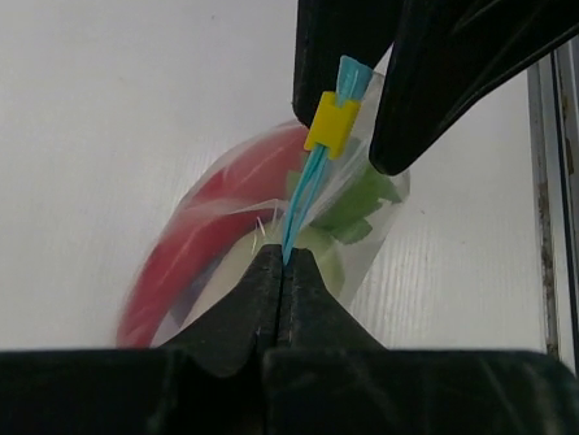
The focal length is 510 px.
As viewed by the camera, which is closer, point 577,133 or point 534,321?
point 534,321

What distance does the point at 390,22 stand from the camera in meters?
0.142

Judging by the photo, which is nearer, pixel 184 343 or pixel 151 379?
pixel 151 379

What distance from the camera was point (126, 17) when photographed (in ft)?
1.157

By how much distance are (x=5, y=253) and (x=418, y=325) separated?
0.240 metres

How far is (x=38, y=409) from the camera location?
0.109ft

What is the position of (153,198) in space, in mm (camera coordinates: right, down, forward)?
(-82, -12, 309)

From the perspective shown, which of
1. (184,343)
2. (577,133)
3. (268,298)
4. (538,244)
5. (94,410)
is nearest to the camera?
(94,410)

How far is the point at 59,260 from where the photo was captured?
29.0 cm

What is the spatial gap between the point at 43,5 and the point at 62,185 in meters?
0.138

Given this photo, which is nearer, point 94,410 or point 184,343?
point 94,410

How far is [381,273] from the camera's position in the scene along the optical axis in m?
0.310

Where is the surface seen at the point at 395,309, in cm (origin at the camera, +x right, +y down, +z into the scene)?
(6.3, 5.5, 30.3)

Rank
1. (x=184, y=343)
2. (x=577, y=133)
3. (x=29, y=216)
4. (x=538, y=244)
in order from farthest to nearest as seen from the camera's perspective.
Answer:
(x=577, y=133) > (x=538, y=244) > (x=29, y=216) > (x=184, y=343)

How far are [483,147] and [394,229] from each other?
0.095m

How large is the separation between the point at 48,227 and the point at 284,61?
0.188m

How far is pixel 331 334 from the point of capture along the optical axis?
8.3 centimetres

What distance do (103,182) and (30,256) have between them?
5.8 cm

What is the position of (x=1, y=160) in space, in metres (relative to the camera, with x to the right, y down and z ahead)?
(-0.172, -0.034, 0.307)

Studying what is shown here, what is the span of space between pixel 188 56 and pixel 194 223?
16.7 cm

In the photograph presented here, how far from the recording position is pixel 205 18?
36.0 centimetres

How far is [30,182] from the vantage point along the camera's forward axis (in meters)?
0.304

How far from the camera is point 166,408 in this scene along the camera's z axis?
1.46 inches
